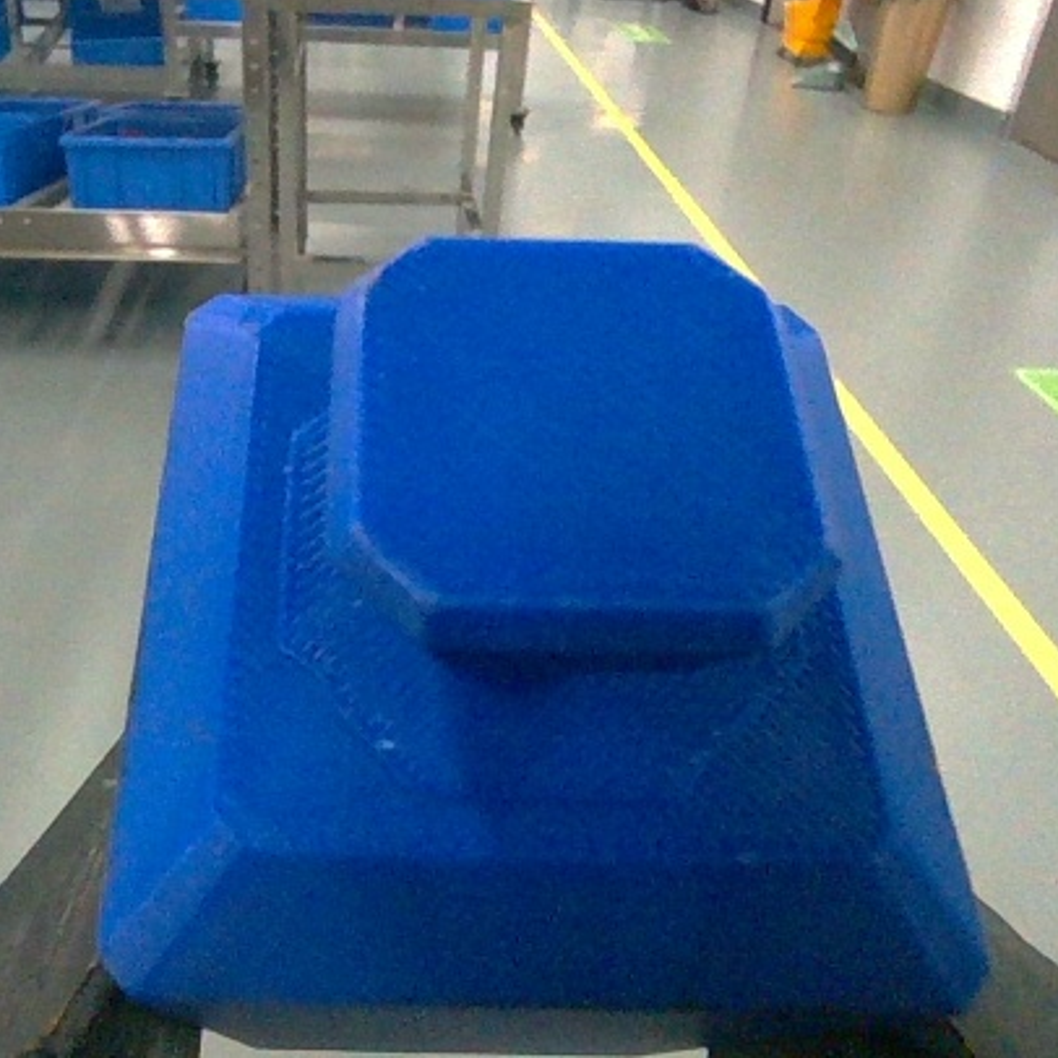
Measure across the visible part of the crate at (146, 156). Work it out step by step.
True span ≈ 36.4 cm
Endpoints: (66, 156), (243, 156)
Span in pixels = 243 - 66 = 177 px
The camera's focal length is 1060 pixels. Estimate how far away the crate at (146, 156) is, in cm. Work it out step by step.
Distance = focal length * true span / span in pixels = 1060 * 36.4 / 177 = 218.0 cm
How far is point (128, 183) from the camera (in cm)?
220.5
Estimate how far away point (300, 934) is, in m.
0.06
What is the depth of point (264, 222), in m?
2.36
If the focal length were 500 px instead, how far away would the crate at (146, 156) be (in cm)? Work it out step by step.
Distance = focal length * true span / span in pixels = 500 * 36.4 / 177 = 102.8 cm
